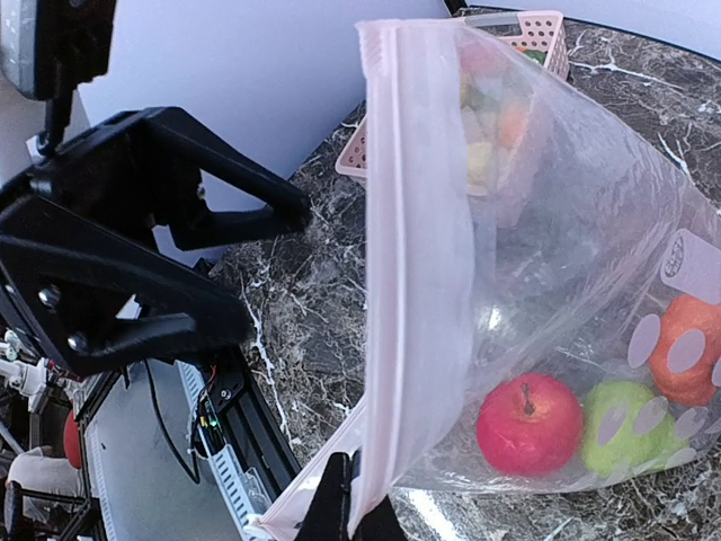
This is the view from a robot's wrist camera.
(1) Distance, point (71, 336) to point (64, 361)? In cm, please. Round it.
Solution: 1 centimeter
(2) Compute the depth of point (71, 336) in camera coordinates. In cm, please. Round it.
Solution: 10 centimeters
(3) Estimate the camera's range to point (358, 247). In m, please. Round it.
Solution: 0.48 meters
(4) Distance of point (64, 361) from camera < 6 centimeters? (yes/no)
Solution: no
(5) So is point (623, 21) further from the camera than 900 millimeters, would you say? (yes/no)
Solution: no
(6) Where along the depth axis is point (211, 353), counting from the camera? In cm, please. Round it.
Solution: 52 centimeters
